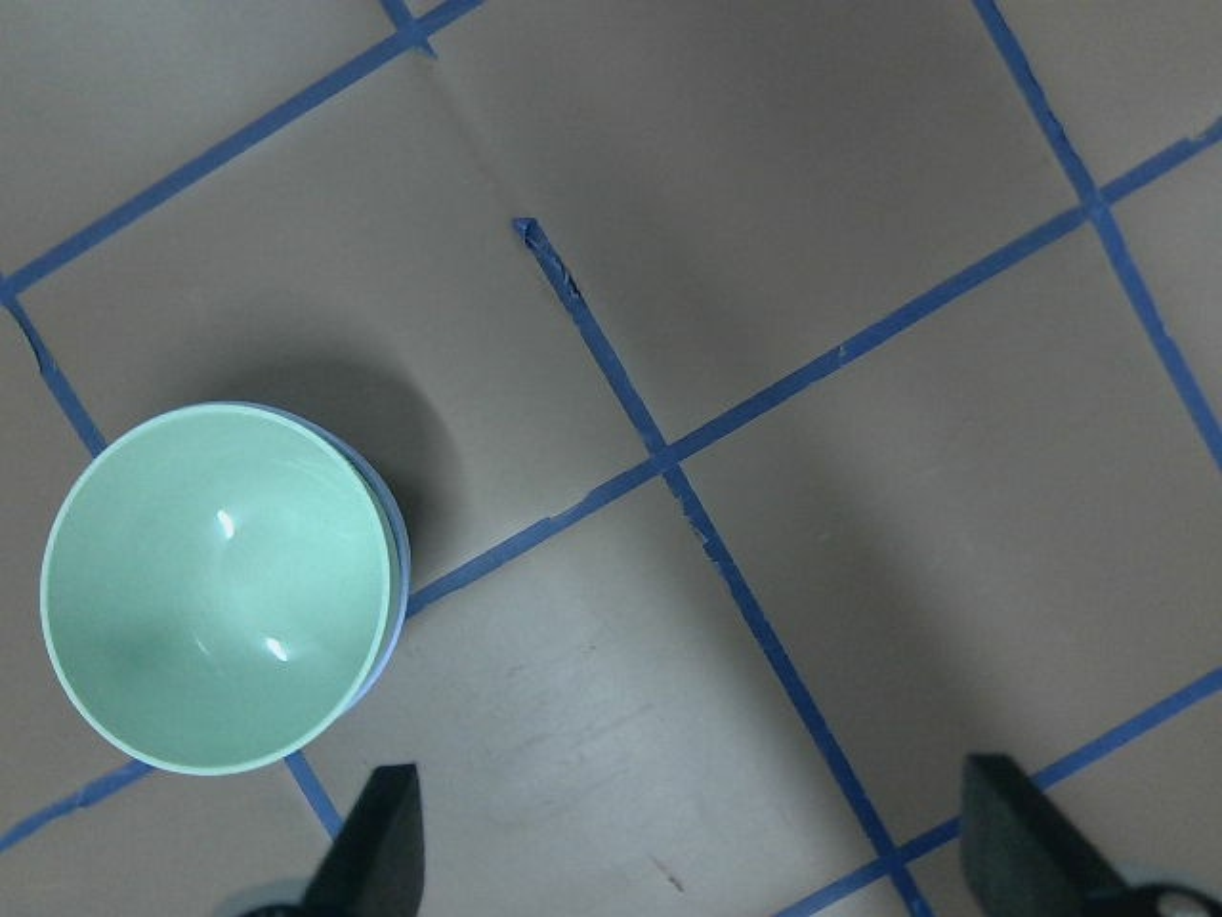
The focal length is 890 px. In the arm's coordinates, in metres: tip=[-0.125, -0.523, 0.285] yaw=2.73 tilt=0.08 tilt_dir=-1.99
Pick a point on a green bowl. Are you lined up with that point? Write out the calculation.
Green bowl: at (222, 583)
Where the gripper would land: (646, 559)
Offset right in the picture ≈ -0.205 m
Offset up in the picture ≈ -0.007 m
Picture right, in the arm's axes = (cos(yaw), sin(yaw)) = (cos(2.73), sin(2.73)) = (-0.916, 0.400)
Picture up, in the arm's axes = (-sin(yaw), cos(yaw)) = (-0.400, -0.916)
Move = offset right × picture right + offset up × picture up = -0.205 × (-0.916, 0.400) + (-0.007) × (-0.400, -0.916) = (0.191, -0.076) m
Goal = tip + move = (-0.125, -0.523) + (0.191, -0.076) = (0.066, -0.599) m
Length of the move = √(0.191² + (-0.076)²) = 0.206 m
Lined up (within 0.02 m)? 0.206 ≥ 0.02, so no
